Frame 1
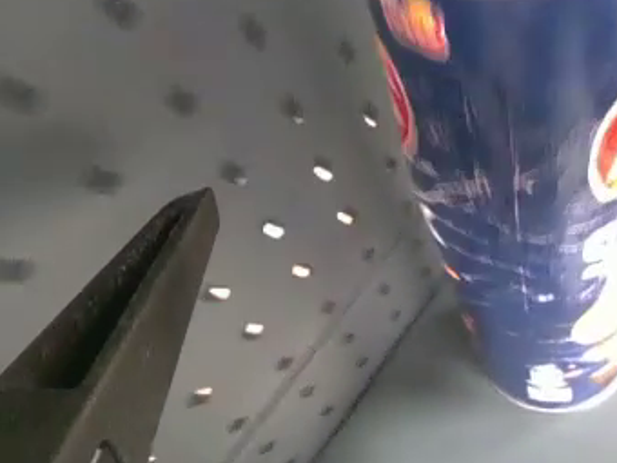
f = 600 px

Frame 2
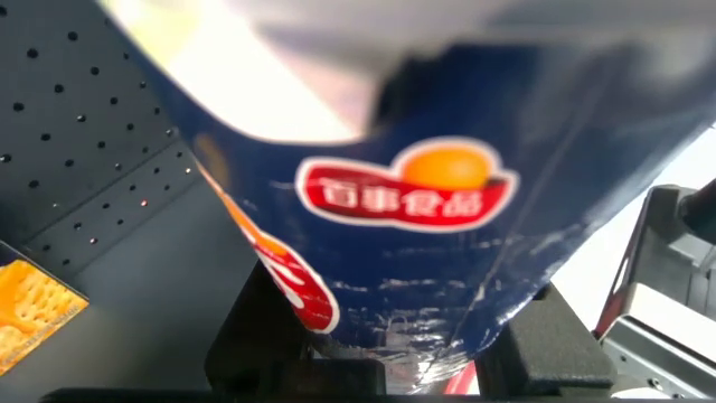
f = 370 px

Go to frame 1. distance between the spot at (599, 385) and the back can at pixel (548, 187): 12.6 centimeters
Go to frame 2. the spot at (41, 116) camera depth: 23.4 centimeters
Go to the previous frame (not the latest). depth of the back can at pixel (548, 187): 11.5 centimeters
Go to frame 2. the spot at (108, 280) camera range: 30.3 centimeters
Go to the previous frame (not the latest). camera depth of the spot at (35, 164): 12.3 centimeters
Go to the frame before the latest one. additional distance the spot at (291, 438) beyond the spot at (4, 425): 15.0 centimeters
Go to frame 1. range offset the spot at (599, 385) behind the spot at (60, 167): 7.8 centimeters
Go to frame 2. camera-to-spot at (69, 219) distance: 27.9 centimeters
